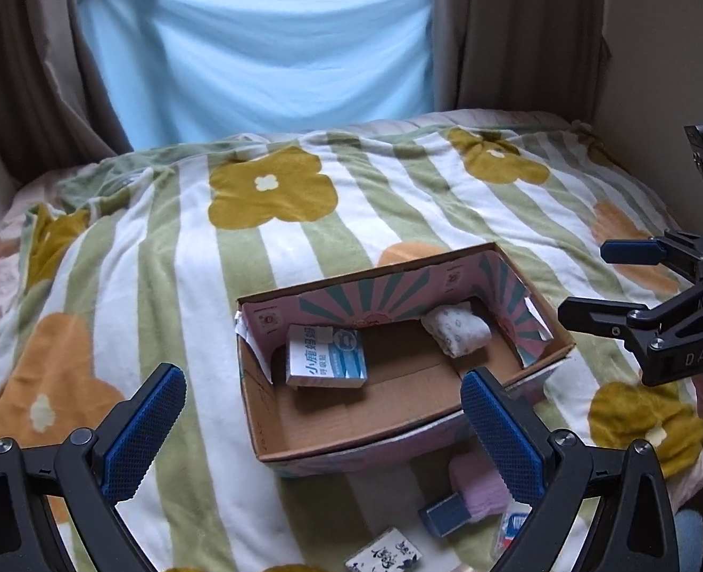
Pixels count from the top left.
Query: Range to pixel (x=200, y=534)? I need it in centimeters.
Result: 24.2 centimeters
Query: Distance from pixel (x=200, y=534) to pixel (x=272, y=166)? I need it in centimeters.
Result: 64.3 centimeters
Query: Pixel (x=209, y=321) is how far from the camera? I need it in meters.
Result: 0.391 meters
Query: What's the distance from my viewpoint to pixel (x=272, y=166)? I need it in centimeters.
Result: 63.4 centimeters
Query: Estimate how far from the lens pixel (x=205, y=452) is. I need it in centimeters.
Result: 29.8 centimeters
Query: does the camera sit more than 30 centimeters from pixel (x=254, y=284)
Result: yep
